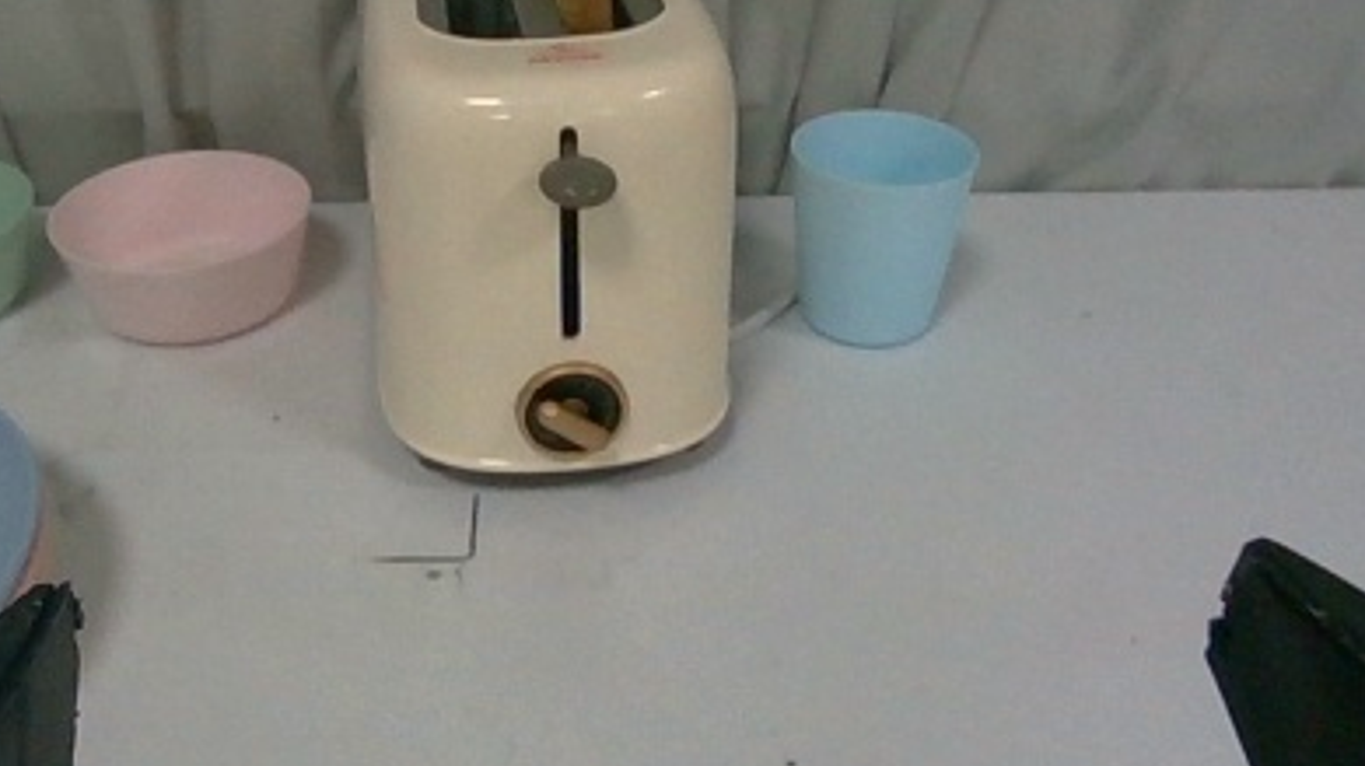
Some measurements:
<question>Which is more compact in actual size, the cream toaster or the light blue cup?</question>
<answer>The light blue cup.</answer>
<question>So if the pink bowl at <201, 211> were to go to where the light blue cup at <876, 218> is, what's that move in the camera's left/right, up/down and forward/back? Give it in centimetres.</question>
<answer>Right by 29.3 cm, then down by 0.8 cm, then back by 11.1 cm.</answer>
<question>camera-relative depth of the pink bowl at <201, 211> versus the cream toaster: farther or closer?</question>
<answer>Farther.</answer>
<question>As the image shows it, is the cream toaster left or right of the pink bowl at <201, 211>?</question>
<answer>Right.</answer>
